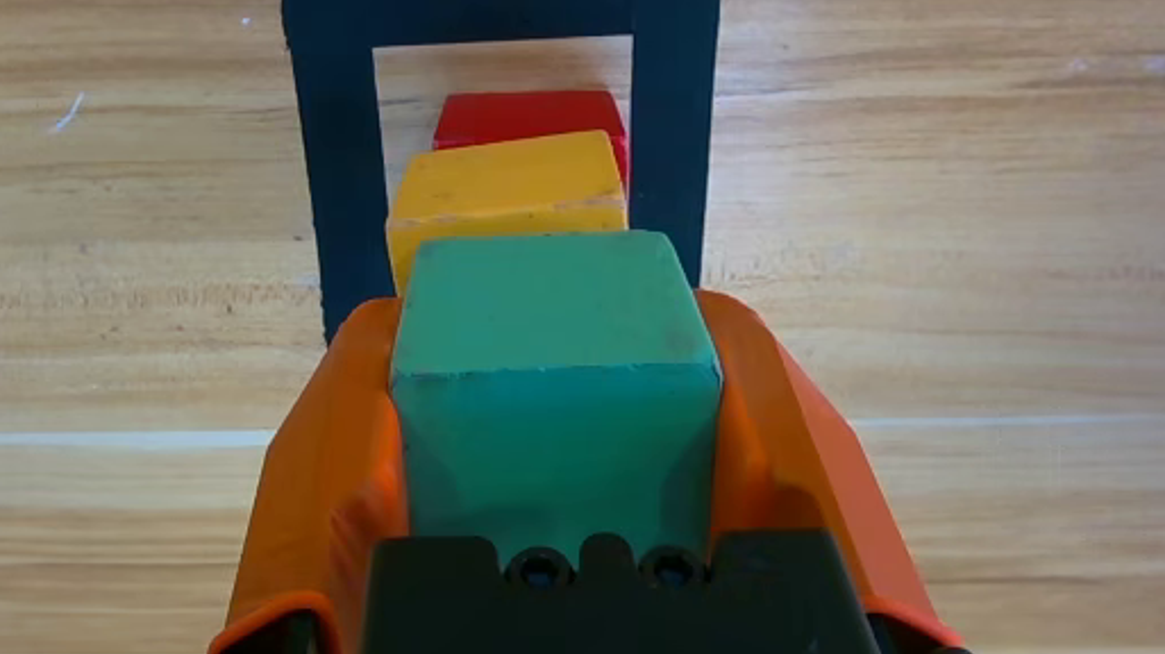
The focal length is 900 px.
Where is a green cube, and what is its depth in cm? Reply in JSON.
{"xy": [555, 387], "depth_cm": 10.8}
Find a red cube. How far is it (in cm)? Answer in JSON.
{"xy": [532, 114], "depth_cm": 20.6}
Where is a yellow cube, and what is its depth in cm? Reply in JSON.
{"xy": [509, 203], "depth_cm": 14.6}
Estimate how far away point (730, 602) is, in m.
0.07
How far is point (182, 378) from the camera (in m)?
0.26
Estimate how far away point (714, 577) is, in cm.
7.5
